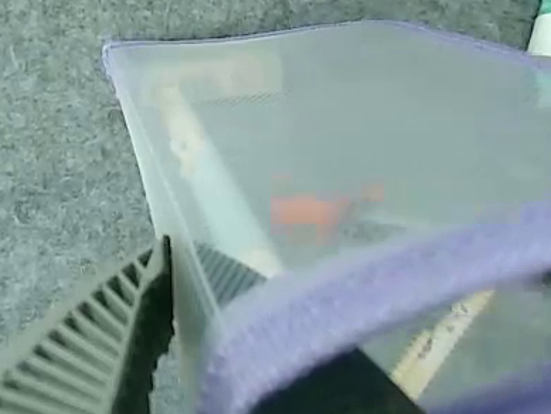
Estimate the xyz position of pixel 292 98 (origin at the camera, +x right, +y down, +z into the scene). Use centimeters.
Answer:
(0.6, -4.1, 23.8)

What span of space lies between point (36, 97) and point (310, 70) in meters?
0.117

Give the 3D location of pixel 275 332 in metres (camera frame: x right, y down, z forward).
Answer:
(0.000, 0.019, 0.099)

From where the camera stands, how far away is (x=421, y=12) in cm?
29.7

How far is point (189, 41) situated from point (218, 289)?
0.616 ft

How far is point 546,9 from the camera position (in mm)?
299

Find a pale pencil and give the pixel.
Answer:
(444, 346)

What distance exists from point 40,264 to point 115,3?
4.60 inches

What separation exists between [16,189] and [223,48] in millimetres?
106

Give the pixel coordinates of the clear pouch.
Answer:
(367, 142)

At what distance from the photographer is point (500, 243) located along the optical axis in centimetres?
11.4

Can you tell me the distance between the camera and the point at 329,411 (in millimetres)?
92

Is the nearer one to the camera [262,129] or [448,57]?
[262,129]

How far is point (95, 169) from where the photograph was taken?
267mm

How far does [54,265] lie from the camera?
0.262 metres

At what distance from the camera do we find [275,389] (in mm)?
94

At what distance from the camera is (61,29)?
0.874ft

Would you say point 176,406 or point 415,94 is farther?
point 176,406

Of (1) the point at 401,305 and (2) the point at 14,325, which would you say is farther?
(2) the point at 14,325
